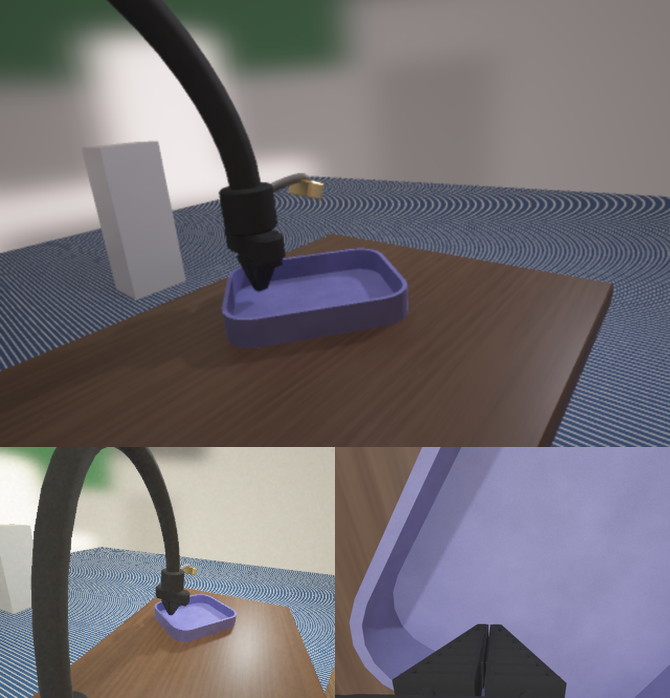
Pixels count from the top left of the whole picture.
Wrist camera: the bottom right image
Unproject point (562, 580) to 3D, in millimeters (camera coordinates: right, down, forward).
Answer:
(34, 5, 142)

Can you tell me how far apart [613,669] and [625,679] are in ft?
0.04

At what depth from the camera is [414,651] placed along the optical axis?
153 mm

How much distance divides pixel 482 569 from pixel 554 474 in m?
0.06

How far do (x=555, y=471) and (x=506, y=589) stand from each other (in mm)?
68

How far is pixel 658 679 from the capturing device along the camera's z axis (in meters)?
0.17

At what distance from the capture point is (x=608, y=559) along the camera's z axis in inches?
5.40

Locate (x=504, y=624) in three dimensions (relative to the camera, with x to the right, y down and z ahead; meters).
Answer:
(0.001, 0.032, 0.155)

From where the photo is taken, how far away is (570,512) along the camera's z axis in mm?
128

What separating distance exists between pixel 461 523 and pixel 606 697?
15.2cm

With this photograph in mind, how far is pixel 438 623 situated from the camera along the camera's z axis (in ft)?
0.51

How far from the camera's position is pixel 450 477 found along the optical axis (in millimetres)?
123

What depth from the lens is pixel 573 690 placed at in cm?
17.3

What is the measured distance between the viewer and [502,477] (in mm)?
122
